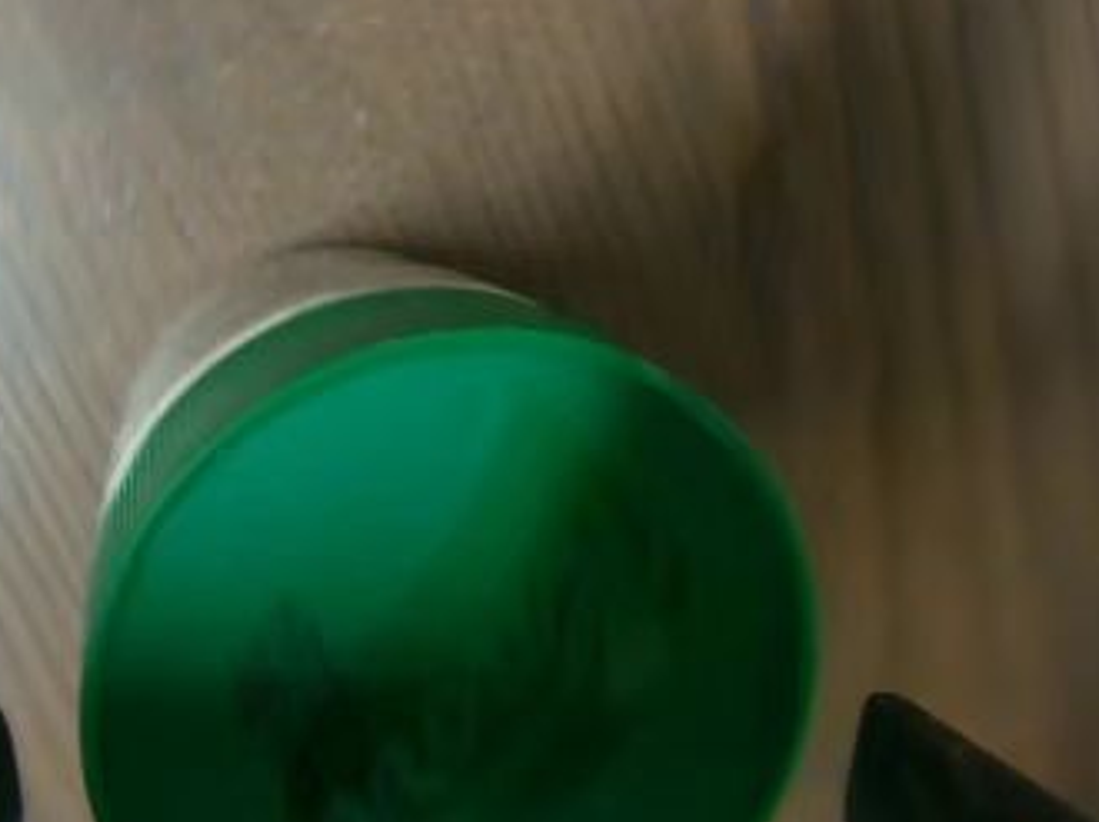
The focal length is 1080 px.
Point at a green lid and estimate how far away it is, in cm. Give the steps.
Position in the image: (447, 663)
Edges: (88, 647), (814, 647)
Size in the image = 814 - 88 = 726 px
True size ~ 6.3 cm
Distance from the camera = focal length * true size / size in the image = 1080 * 6.3 / 726 = 9.4 cm
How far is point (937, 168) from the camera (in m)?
0.185
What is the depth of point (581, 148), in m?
0.171
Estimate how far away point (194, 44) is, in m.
0.156
